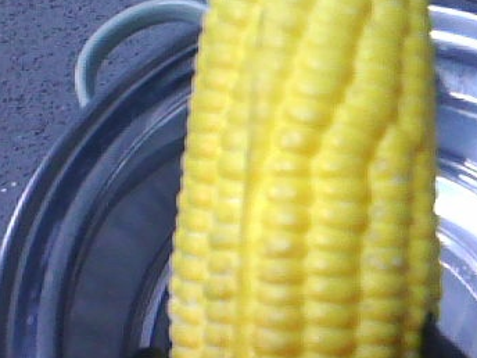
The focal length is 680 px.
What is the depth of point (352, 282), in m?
0.101
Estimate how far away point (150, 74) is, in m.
0.260
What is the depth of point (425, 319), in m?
0.108
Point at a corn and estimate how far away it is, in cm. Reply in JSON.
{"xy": [305, 283], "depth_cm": 9.9}
